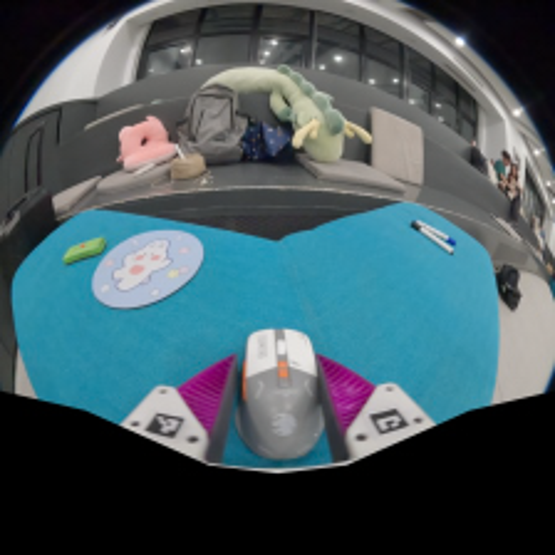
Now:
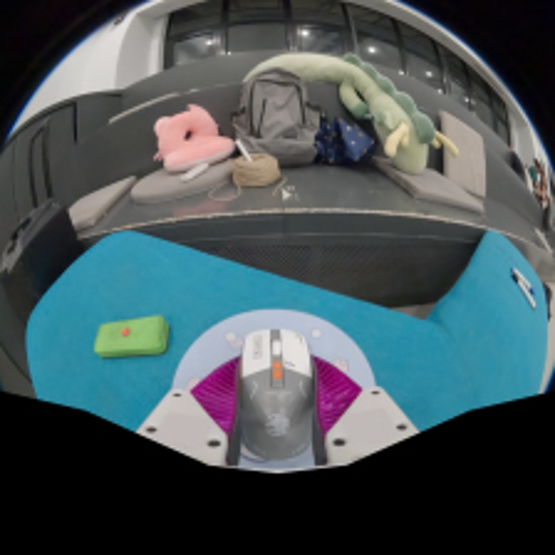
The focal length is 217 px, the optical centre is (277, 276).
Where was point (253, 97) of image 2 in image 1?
[194, 109]
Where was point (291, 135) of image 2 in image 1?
[220, 138]
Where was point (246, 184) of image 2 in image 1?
[178, 177]
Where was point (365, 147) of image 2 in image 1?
[281, 144]
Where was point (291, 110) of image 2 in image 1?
[222, 118]
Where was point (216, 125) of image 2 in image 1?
[167, 132]
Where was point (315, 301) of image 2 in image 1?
[189, 228]
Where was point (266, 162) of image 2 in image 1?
[194, 159]
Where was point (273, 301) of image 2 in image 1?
[165, 229]
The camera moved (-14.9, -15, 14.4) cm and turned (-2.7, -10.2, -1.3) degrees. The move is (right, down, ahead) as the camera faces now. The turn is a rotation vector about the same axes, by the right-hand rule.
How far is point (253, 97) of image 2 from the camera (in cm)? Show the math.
Match in image 1: (194, 109)
Lens distortion: too large to triangulate
Estimated depth ≈ 58.8 cm
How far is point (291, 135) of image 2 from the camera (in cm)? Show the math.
Match in image 1: (220, 138)
Lens distortion: too large to triangulate
Estimated depth ≈ 67.5 cm
